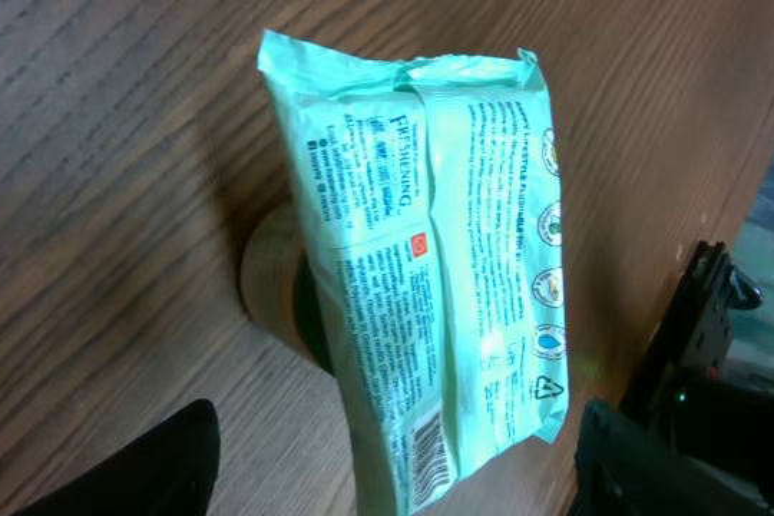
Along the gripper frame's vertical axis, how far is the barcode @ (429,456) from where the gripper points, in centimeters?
down: 2.8
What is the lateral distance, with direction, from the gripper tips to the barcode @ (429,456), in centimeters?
right: 1.1
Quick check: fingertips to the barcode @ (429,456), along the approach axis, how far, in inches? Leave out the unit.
0.6
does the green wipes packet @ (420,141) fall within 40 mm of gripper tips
No.
